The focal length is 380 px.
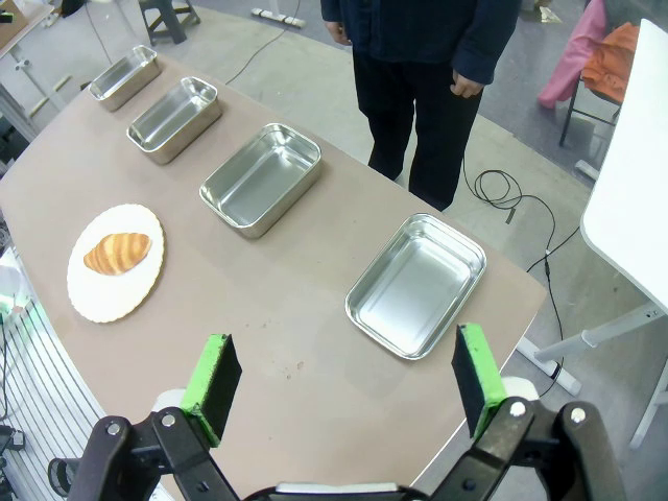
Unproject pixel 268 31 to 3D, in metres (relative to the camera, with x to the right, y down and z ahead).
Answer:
(-0.455, -1.564, 2.260)

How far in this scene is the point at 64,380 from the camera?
659 millimetres

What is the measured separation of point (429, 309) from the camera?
0.515m

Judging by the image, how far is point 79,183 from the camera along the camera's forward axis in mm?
688

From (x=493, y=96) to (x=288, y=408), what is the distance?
199.2cm

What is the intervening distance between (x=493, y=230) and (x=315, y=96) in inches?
46.18

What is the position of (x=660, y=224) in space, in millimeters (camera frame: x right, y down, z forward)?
(622, -63, 526)

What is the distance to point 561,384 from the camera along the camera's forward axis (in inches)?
48.42

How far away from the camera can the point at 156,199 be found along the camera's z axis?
2.098 ft

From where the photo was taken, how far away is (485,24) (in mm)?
606

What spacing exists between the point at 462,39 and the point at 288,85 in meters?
1.526

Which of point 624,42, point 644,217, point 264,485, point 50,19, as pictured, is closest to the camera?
point 264,485

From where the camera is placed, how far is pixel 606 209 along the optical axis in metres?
0.551

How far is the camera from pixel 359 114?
186.0 cm

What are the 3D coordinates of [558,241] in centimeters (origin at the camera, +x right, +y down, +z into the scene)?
(99.4, -7.3, 147.1)

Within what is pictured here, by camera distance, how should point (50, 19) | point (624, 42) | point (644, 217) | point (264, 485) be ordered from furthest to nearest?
point (50, 19) → point (624, 42) → point (644, 217) → point (264, 485)

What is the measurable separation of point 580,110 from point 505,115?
21.33 inches

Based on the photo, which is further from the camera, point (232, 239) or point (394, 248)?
point (232, 239)

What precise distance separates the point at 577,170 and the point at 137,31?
3166 millimetres

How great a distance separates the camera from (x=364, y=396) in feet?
1.564

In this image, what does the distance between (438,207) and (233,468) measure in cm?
121.7

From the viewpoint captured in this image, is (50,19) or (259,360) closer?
(259,360)

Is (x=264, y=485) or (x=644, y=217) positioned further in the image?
(x=644, y=217)
